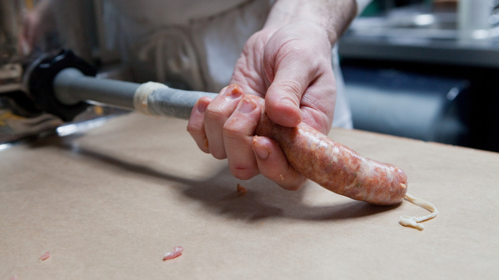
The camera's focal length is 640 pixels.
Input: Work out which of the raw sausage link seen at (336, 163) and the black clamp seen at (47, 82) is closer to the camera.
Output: raw sausage link
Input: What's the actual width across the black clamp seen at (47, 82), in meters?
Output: 0.075
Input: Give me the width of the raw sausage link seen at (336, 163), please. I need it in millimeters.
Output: 37
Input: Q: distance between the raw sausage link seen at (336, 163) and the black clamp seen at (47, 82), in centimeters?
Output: 36.6
